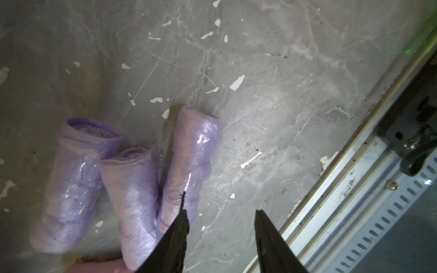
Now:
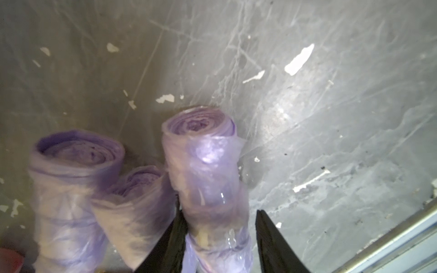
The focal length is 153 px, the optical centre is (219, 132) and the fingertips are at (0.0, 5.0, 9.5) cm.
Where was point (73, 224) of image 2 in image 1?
[80, 184]
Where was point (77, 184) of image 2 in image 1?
[93, 149]
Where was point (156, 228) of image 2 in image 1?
[145, 184]
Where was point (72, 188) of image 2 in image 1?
[88, 152]
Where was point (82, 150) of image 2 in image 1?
[94, 131]
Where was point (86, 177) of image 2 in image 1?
[100, 145]
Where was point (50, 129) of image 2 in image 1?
[64, 117]
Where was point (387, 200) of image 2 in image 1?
[298, 173]
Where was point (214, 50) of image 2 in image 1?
[189, 73]
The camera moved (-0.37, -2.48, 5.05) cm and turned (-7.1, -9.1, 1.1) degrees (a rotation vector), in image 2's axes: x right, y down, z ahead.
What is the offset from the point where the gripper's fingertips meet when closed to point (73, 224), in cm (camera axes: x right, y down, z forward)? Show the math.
Same point in image 1: (80, 184)
Lens distortion: small
Without the rotation = (80, 184) rotated by (7.1, 9.1, -1.1) degrees = (123, 161)
Shift in y = 161 - 224 = -63 px
Pixels from centre = 161 - 132 = 29 px
Depth = (focal length × move down - pixels from centre × move ahead) / shift = (153 × (-2.48) - 29 × 5.05) / (-63) = (-379.44 - 146.45) / (-63) = -525.89 / (-63) = 8.3 cm
Right of the camera ≈ -8.0 cm
Down from the camera ≈ 4.7 cm
Offset = (right, down, depth) - fingertips = (-8.0, 4.7, 8.3) - (0.0, 5.0, 9.5) = (-8.0, -0.3, -1.2) cm
Is that point where the fingertips would close? no
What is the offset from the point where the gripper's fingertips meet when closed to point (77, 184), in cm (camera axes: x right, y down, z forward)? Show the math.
Same point in image 1: (93, 149)
Lens distortion: small
Without the rotation = (93, 149) rotated by (7.1, 9.1, -1.1) degrees = (130, 131)
Shift in x = 130 - 77 = 53 px
Pixels from centre = 130 - 219 = -89 px
Depth = (focal length × move right - pixels from centre × move ahead) / shift = (153 × (-0.37) - (-89) × 5.05) / 53 = (-56.61 - (-449.45)) / 53 = 392.84 / 53 = 7.4 cm
Right of the camera ≈ -6.9 cm
Down from the camera ≈ 2.3 cm
Offset = (right, down, depth) - fingertips = (-6.9, 2.3, 7.4) - (0.0, 5.0, 9.5) = (-6.9, -2.7, -2.1) cm
Is that point where the fingertips would close? no
